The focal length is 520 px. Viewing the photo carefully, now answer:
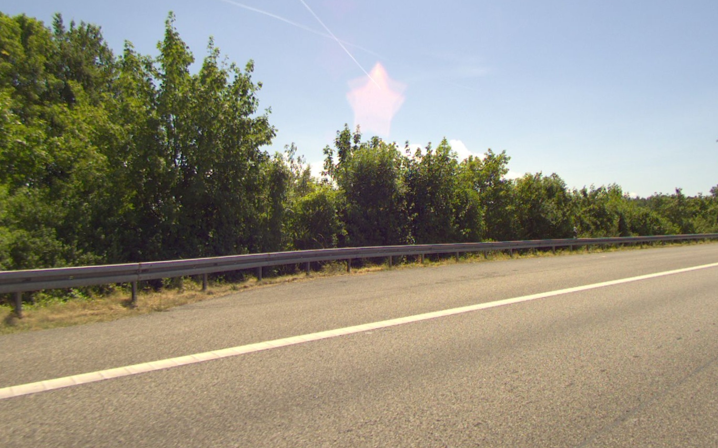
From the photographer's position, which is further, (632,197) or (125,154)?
(632,197)

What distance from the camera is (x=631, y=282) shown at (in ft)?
42.8

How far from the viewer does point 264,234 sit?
16.1m

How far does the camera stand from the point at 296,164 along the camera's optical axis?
2026 cm

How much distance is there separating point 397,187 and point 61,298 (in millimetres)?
14549

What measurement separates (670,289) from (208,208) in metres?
11.6

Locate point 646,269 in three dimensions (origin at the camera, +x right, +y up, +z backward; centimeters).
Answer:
(862, -130, -1641)

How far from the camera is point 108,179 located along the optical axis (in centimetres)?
1244

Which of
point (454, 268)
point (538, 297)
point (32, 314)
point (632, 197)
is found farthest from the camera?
point (632, 197)

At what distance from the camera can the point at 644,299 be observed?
10298 millimetres

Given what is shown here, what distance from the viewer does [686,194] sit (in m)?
51.5

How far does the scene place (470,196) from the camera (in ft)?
87.6

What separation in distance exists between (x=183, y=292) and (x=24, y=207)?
168 inches

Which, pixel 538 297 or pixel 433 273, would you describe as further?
pixel 433 273

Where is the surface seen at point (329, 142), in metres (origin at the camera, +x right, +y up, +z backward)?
(-1.37, 3.59, -23.63)

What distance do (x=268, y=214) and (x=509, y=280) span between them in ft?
25.6

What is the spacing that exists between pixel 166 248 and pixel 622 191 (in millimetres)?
42147

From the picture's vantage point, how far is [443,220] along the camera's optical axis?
23731 mm

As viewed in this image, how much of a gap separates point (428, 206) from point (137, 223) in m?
13.1

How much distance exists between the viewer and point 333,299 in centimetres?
967

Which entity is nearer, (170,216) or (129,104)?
(170,216)

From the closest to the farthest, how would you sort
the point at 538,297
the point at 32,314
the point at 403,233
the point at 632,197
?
the point at 32,314 < the point at 538,297 < the point at 403,233 < the point at 632,197

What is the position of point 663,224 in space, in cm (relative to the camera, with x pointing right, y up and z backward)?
(2434, -1, -4389)
